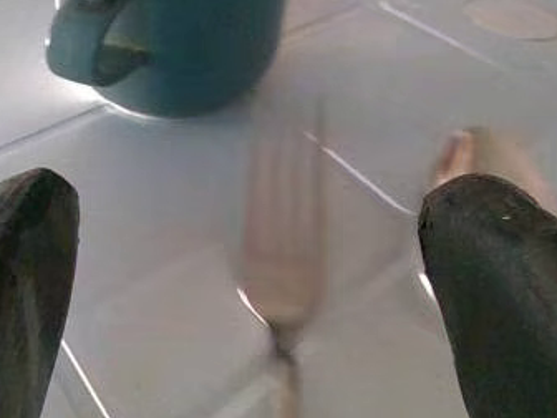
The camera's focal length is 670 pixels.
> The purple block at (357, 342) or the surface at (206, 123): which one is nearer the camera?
I'd need a view that shows the purple block, and this one doesn't.
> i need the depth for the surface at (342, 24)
Roughly 29.4 cm from the viewpoint.
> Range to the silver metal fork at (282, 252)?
17.7 cm or so.
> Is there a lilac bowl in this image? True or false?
False
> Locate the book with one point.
I can't spot any book.
